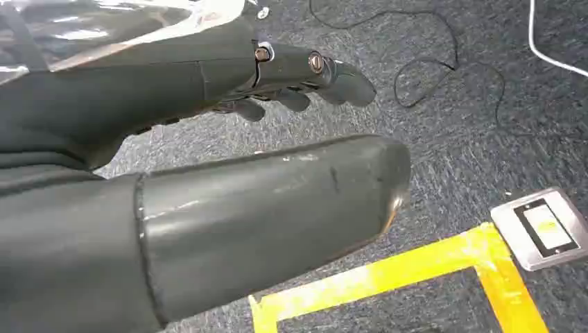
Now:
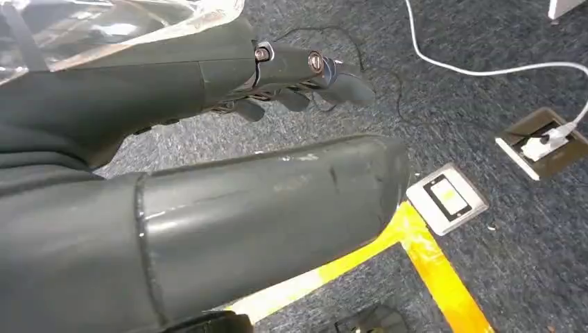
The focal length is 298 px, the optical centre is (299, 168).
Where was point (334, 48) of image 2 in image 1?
[426, 36]
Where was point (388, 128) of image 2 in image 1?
[479, 135]
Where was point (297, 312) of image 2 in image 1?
[343, 316]
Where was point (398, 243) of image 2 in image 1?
[471, 268]
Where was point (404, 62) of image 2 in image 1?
[512, 58]
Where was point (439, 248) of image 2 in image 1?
[524, 285]
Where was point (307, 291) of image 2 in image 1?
[357, 296]
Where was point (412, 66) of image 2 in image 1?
[521, 64]
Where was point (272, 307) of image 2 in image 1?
[318, 304]
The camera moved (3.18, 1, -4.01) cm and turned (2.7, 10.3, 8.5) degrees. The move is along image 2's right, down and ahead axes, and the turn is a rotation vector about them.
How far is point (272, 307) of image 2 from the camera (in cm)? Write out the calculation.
Same point in image 1: (318, 304)
Lens distortion: small
Corrected for the turn = (318, 304) rotated by (-2.7, -10.3, -8.5) degrees = (286, 321)
Disparity in x = 286 - 272 = 14 px
Pixels from centre = 286 - 299 = -13 px
Depth = (focal length * move right - pixels from centre * move ahead) / disparity = (298 * 3.18 - (-13) * (-4.01)) / 14 = (947.64 - 52.13) / 14 = 895.51 / 14 = 64.0 cm
